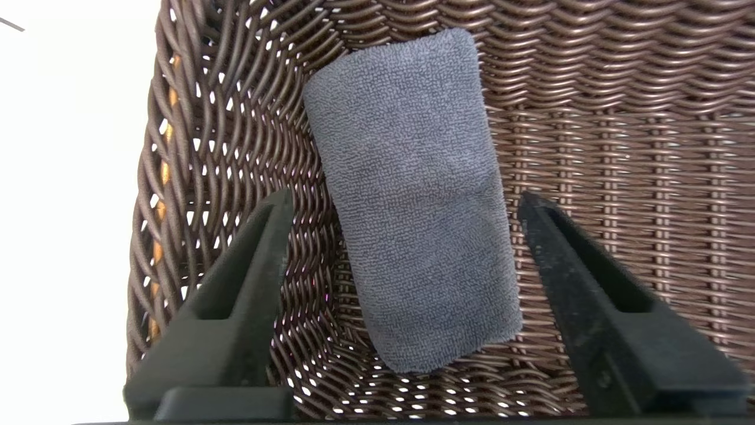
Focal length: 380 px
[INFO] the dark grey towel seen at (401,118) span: 117 millimeters
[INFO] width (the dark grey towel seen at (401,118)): 64 millimeters
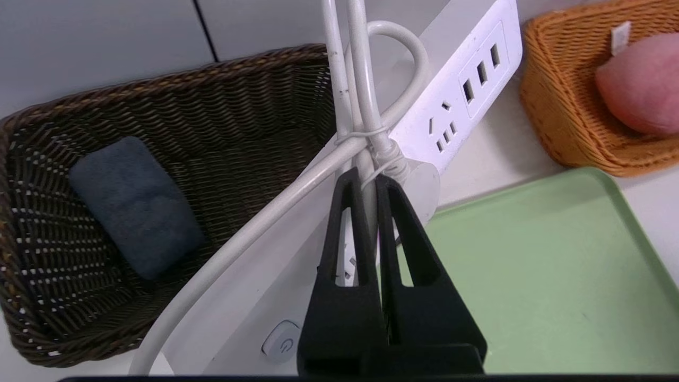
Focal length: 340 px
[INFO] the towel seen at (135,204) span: 114 millimeters
